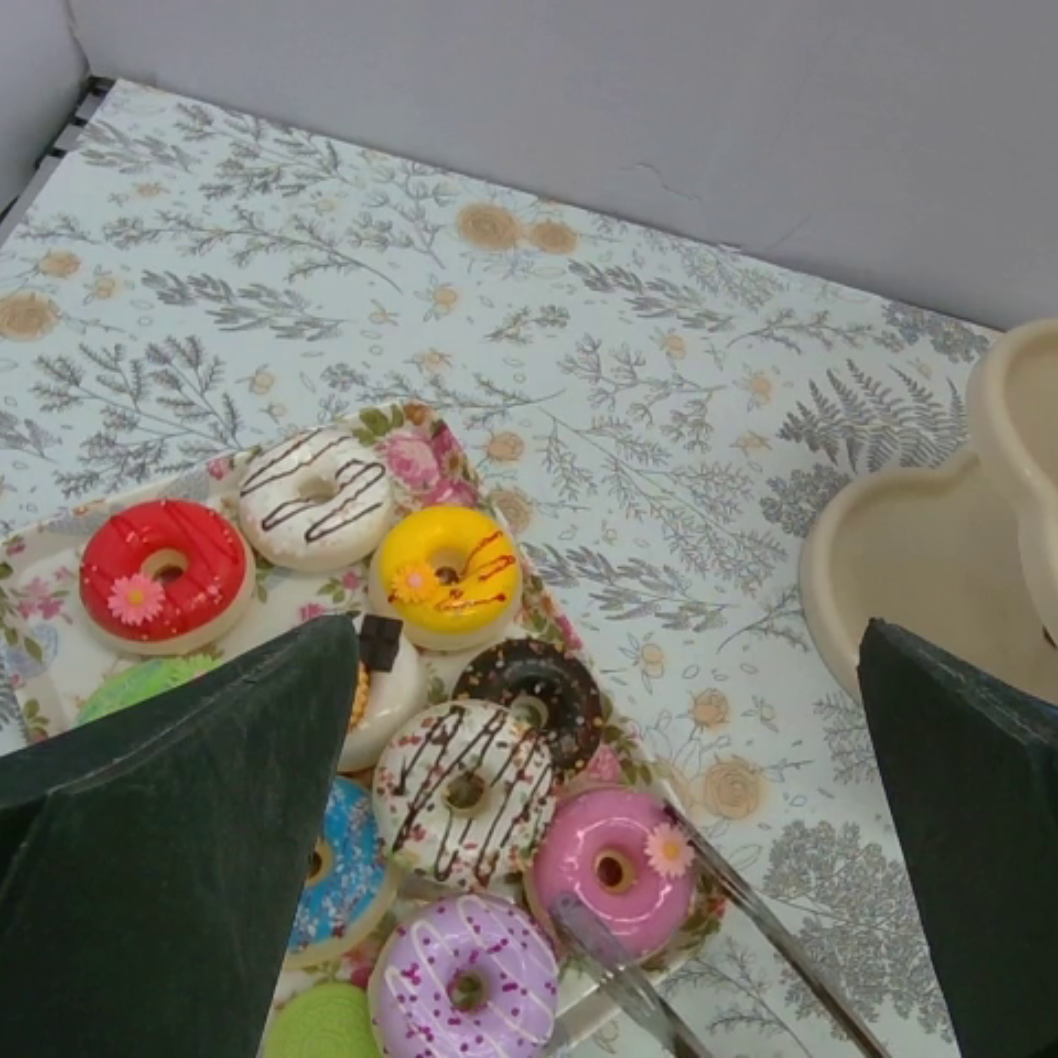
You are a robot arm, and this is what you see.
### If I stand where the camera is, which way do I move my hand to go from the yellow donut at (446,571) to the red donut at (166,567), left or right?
Left

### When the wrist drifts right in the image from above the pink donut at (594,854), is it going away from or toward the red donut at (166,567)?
Away from

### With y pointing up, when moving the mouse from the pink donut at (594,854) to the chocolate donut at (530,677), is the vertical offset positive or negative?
Positive

